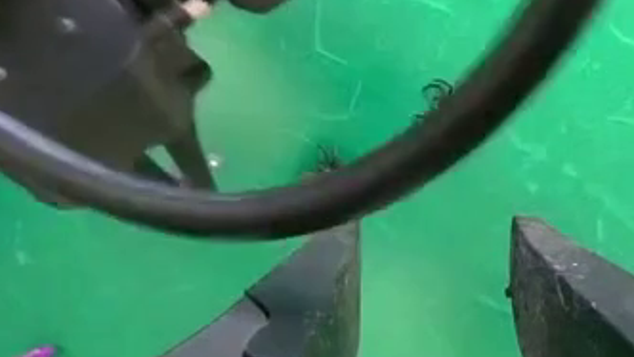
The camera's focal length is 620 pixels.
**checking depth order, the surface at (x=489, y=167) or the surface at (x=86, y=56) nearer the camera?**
Going with the surface at (x=86, y=56).

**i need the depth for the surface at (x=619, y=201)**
I'd estimate 24.3 cm.

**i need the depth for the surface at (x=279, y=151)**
I'd say 30.7 cm.

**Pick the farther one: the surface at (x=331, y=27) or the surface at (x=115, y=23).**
The surface at (x=331, y=27) lies farther out.

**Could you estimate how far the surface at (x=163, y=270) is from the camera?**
31.9 cm.

